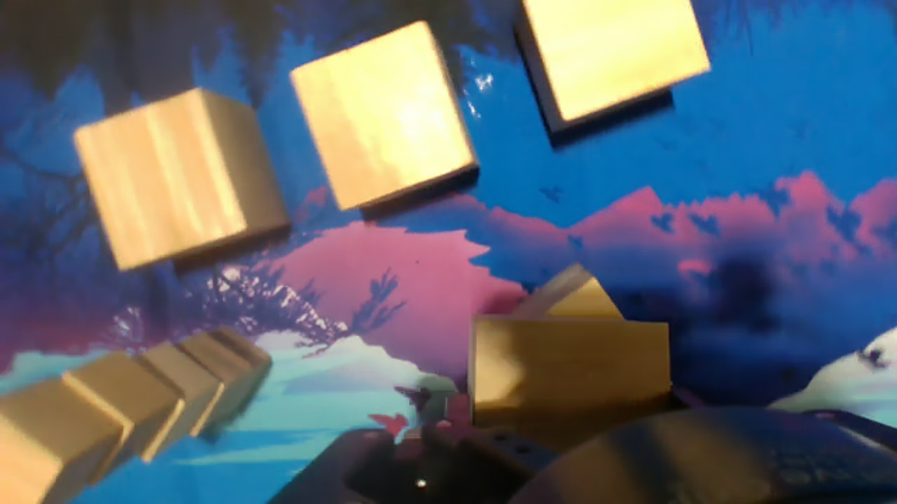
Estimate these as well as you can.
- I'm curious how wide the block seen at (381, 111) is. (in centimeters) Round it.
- Somewhere near 6 centimeters.
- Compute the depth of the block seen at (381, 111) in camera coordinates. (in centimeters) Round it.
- It's about 26 centimeters away.
